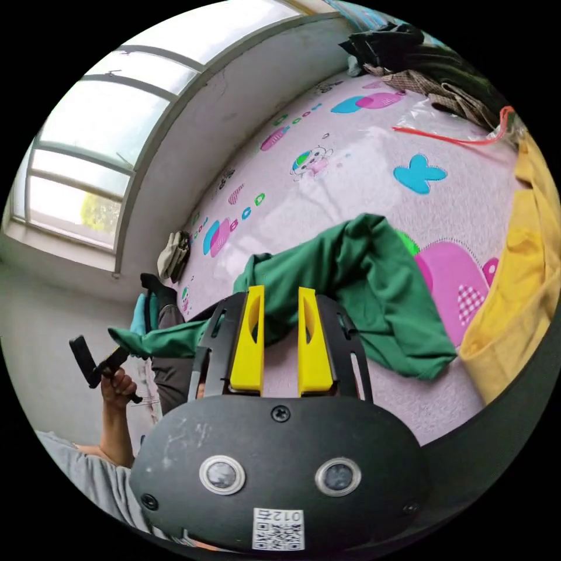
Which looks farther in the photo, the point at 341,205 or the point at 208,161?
the point at 208,161

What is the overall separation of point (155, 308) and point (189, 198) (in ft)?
2.635

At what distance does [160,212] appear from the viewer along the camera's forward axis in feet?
3.190

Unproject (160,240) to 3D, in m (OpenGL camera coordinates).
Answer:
(-1.037, 0.395, -1.165)

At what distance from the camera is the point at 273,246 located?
0.408 metres

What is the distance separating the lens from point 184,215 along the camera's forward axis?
1.087 meters

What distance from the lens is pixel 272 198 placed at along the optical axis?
46.1 cm

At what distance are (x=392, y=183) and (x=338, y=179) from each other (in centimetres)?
12.9

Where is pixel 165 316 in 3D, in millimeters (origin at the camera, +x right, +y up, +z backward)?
(-568, -146, -685)

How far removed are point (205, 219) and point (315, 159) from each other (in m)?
0.697

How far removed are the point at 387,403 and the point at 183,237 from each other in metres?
1.179

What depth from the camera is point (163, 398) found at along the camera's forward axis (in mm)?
380

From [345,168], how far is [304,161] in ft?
0.521

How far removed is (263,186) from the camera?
51.8 cm

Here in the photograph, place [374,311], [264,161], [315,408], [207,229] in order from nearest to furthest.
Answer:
[315,408] < [374,311] < [264,161] < [207,229]

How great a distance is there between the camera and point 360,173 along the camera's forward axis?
286 millimetres

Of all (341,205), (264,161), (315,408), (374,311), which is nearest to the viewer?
(315,408)

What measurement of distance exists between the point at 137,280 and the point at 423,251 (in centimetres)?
215.8

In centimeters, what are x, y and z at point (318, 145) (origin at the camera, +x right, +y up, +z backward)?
(11.5, 42.6, -38.5)

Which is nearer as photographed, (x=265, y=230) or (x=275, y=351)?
(x=275, y=351)

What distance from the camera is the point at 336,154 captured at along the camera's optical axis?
1.104 feet

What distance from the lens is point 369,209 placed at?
0.263 m

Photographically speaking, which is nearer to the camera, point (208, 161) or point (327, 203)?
point (327, 203)
